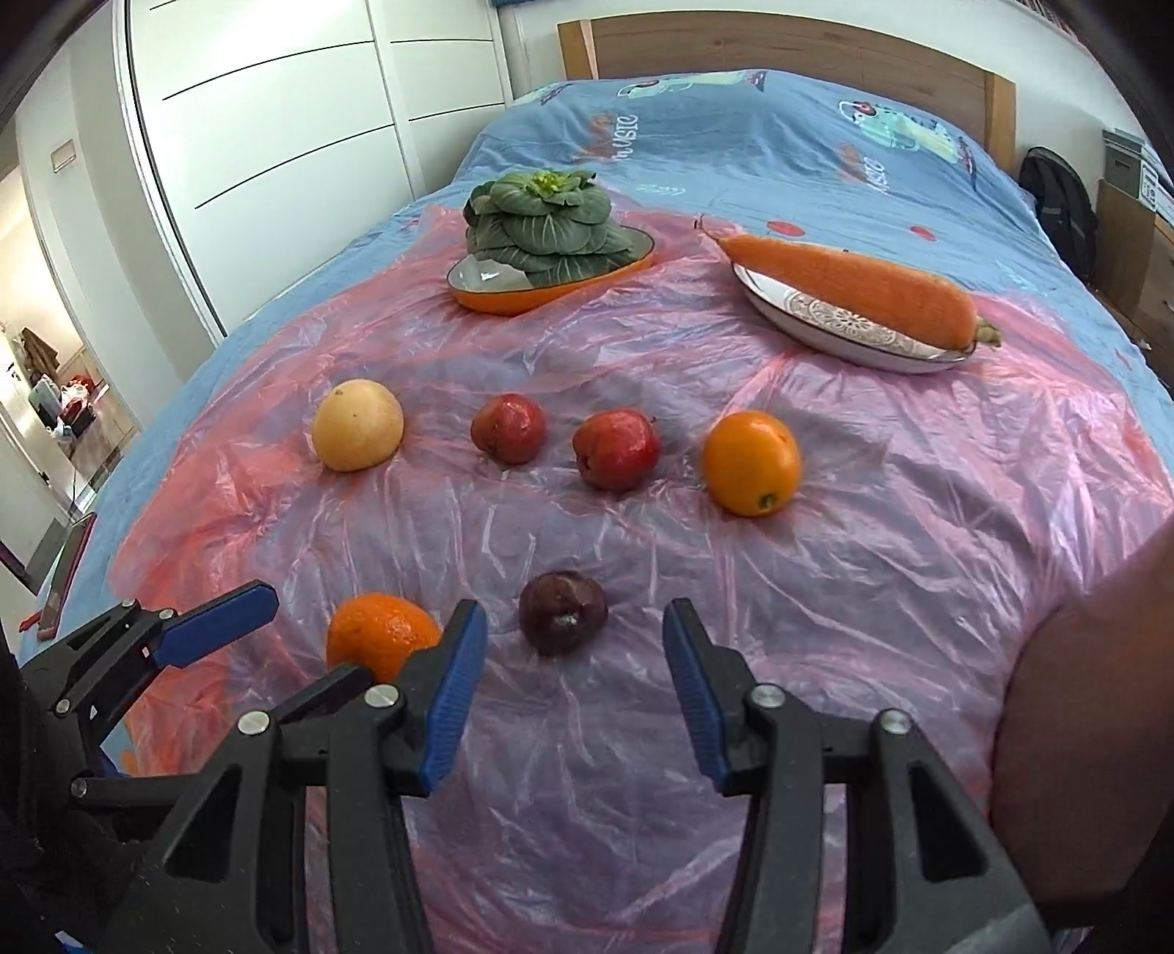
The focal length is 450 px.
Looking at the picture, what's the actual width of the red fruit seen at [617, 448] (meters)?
0.034

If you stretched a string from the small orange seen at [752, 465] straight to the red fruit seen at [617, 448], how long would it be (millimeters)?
53

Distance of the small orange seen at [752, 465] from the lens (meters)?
0.156

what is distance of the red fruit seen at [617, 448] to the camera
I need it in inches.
6.9

